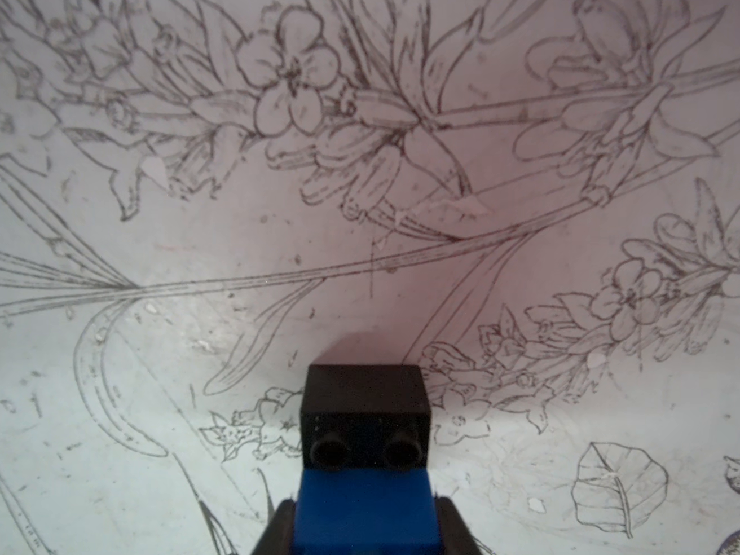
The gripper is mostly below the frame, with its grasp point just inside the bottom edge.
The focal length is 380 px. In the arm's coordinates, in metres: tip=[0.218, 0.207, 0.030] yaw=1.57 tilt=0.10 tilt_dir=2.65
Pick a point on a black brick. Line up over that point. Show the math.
Black brick: at (366, 410)
Spot straight below the gripper: (367, 521)
Error right in the image ≈ 0.000 m
Error up in the image ≈ 0.026 m
Image right, in the arm's axes = (cos(yaw), sin(yaw)) = (cos(1.57), sin(1.57)) = (0.001, 1.000)
Image up, in the arm's axes = (-sin(yaw), cos(yaw)) = (-1.000, 0.001)
Move = error right × image right + error up × image up = 0.000 × (0.001, 1.000) + 0.026 × (-1.000, 0.001) = (-0.026, 0.000) m
Goal = tip + move = (0.218, 0.207) + (-0.026, 0.000) = (0.192, 0.207) m
Distance to move = √((-0.026)² + 0.000²) = 0.026 m
Lined up already (within 0.02 m)? 0.026 ≥ 0.02, so no
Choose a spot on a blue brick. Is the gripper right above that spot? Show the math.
Blue brick: at (364, 537)
Spot straight below the gripper: (367, 521)
Error right in the image ≈ -0.001 m
Error up in the image ≈ 0.011 m, ignoring height (the point only appears below the landing spot because of the viewpoint)
Image right, in the arm's axes = (cos(yaw), sin(yaw)) = (cos(1.57), sin(1.57)) = (0.001, 1.000)
Image up, in the arm's axes = (-sin(yaw), cos(yaw)) = (-1.000, 0.001)
Move = error right × image right + error up × image up = -0.001 × (0.001, 1.000) + 0.011 × (-1.000, 0.001) = (-0.011, -0.001) m
Goal = tip + move = (0.218, 0.207) + (-0.011, -0.001) = (0.207, 0.206) m
Distance to move = √((-0.011)² + (-0.001)²) = 0.011 m
Lined up (within 0.02 m)? 0.011 < 0.02, so yes
